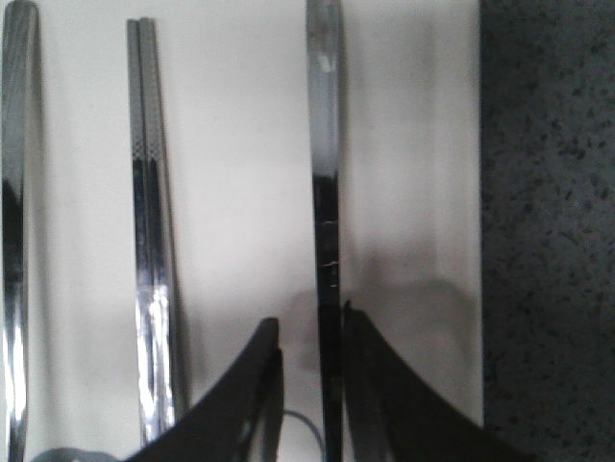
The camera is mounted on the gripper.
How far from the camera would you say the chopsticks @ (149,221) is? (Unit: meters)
That's 0.136 meters.

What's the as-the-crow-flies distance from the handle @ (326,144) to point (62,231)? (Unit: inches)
Approximately 3.2 inches.

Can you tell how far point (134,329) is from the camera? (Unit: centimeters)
The depth is 13.9 centimeters.

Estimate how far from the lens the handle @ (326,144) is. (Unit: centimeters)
About 13.2 centimeters from the camera.

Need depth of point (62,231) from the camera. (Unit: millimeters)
141 millimeters, roughly.

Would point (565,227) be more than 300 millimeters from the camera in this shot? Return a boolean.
False

